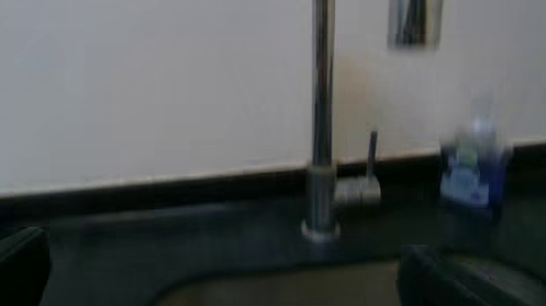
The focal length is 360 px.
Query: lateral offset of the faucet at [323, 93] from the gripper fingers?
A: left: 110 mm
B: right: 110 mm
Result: B
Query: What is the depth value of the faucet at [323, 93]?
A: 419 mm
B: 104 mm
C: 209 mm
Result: A
